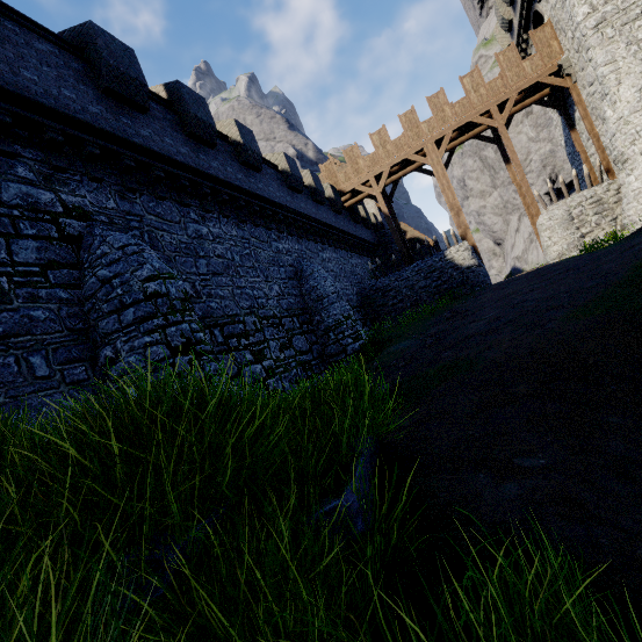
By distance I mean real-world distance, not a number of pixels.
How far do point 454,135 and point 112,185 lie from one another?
70.0 feet

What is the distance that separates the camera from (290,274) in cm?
1725

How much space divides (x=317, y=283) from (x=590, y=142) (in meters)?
18.2

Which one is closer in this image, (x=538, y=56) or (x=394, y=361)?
(x=394, y=361)

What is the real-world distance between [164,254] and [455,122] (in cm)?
1999

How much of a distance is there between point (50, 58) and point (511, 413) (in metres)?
12.7

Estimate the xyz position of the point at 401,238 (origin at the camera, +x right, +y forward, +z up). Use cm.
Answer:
(593, 2709, 597)

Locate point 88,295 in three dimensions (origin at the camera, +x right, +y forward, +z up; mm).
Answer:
(-4865, 8152, 521)

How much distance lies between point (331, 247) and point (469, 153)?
47.2 meters

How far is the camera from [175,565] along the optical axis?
1.95 m

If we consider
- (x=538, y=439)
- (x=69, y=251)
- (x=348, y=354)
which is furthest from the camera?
(x=348, y=354)

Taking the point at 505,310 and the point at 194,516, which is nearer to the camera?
the point at 194,516

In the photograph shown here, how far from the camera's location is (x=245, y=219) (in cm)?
1518

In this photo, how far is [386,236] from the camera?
33.7 meters

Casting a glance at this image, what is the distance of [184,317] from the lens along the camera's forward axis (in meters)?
8.51

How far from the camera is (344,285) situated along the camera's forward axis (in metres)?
23.1

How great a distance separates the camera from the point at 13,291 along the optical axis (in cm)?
717

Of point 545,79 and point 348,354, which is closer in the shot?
point 348,354

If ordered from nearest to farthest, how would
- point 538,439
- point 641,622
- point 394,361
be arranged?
point 641,622 → point 538,439 → point 394,361

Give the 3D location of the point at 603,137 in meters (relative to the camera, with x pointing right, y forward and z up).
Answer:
(14.96, 19.30, 9.67)

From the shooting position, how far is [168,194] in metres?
12.1

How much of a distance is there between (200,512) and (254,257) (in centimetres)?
1331

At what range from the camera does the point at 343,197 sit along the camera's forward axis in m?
27.3
